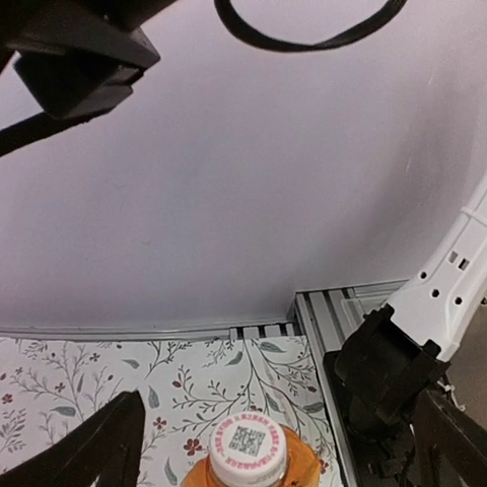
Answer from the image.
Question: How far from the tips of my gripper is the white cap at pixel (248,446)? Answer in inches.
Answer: ~1.3 in

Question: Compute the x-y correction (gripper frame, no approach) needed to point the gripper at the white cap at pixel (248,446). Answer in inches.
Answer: left by 0.4 in, then down by 1.2 in

